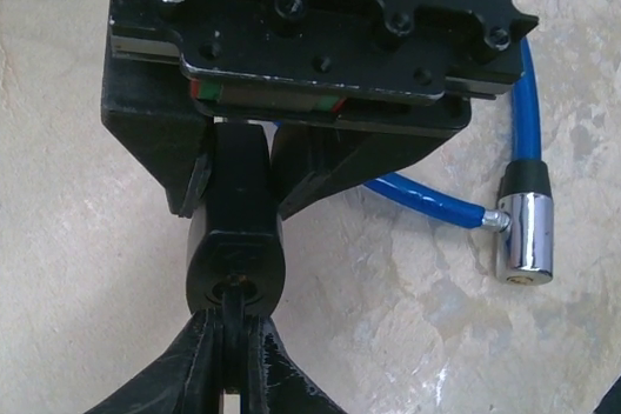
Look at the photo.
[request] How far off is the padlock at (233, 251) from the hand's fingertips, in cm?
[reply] Distance from the fingertips to the padlock at (233, 251): 2.3 centimetres.
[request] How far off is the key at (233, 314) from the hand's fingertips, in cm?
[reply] Distance from the fingertips to the key at (233, 314): 1.2 centimetres.
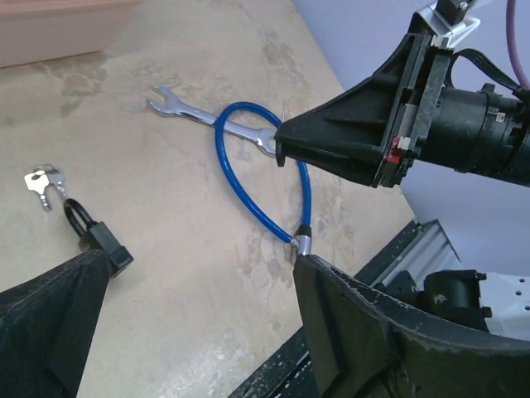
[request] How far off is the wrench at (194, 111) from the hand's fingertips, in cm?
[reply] Distance from the fingertips to the wrench at (194, 111): 38.1 centimetres.
